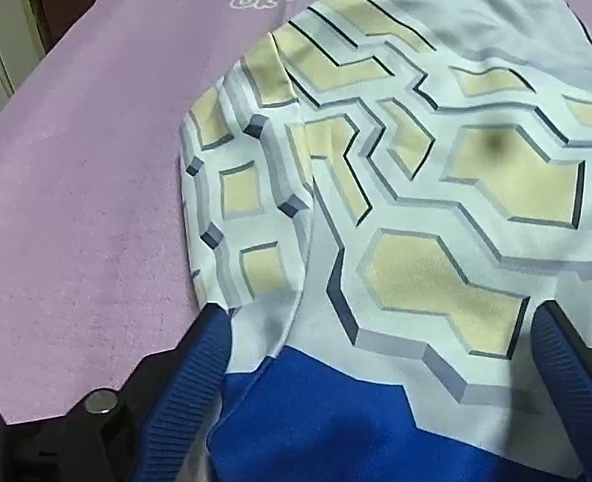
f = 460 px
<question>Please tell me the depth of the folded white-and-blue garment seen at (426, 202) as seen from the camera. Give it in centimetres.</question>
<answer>Around 14.2 centimetres.</answer>
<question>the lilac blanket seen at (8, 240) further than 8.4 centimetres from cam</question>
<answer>Yes.</answer>
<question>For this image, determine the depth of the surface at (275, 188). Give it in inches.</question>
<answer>The depth is 6.6 inches.</answer>
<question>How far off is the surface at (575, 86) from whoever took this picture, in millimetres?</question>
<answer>Roughly 149 millimetres.</answer>
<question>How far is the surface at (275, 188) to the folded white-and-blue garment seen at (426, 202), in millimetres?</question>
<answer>approx 56 millimetres</answer>
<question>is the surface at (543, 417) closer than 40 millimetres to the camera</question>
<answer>No.</answer>
